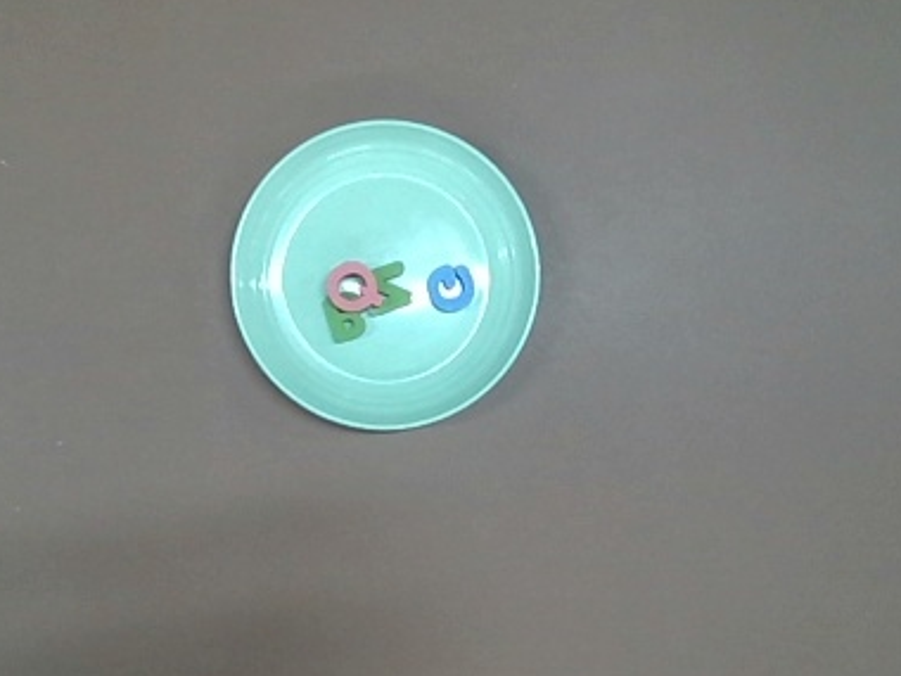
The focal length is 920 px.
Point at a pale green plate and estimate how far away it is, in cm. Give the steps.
Position in the image: (375, 193)
Opposite edges: (275, 384), (493, 166)
Apparent size = sqrt((493 - 275)**2 + (384 - 166)**2) = 308 px
True size ~ 19.8 cm
Distance = focal length * true size / apparent size = 920 * 19.8 / 308 = 59.1 cm
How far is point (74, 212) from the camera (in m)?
0.608
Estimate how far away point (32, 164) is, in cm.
60.7
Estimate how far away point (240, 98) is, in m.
0.606
